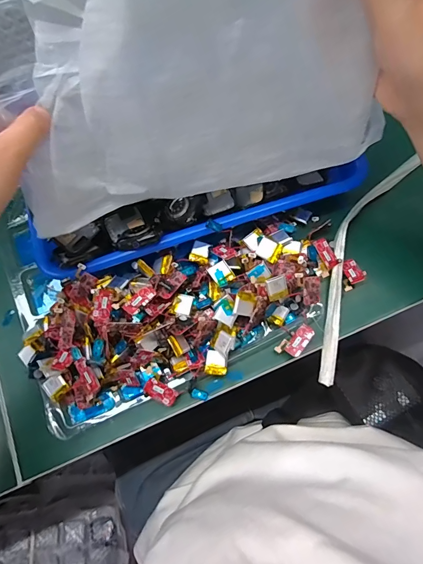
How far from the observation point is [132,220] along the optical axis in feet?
1.19

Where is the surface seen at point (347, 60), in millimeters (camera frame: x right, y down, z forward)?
(94, -153, 252)

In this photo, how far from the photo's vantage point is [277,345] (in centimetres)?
33.5

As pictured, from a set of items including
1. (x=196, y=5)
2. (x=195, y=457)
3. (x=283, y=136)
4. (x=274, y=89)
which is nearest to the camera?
(x=196, y=5)

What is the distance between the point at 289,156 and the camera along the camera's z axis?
312 millimetres

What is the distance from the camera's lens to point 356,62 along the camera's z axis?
252 millimetres

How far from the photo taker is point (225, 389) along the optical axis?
331mm

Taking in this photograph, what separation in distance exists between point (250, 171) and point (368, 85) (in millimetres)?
106

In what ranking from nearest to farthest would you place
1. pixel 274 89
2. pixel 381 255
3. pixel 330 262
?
pixel 274 89, pixel 330 262, pixel 381 255

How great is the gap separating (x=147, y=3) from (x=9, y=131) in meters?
0.11

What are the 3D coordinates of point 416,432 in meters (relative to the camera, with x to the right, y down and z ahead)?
(0.233, 0.171, 0.421)

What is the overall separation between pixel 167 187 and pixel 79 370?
172 mm

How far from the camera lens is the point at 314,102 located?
0.904 feet

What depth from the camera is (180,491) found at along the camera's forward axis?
41.4 centimetres

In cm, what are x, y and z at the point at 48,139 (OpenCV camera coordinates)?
(-11.8, -10.3, 26.4)

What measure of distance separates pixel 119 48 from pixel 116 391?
0.26 meters

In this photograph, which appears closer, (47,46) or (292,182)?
(47,46)

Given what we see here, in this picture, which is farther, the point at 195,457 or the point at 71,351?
the point at 195,457

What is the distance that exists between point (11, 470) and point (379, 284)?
39.6 centimetres

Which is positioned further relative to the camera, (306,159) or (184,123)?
(306,159)

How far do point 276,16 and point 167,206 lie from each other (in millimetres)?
181

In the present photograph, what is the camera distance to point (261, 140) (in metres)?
0.29

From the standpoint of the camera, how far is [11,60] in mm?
240
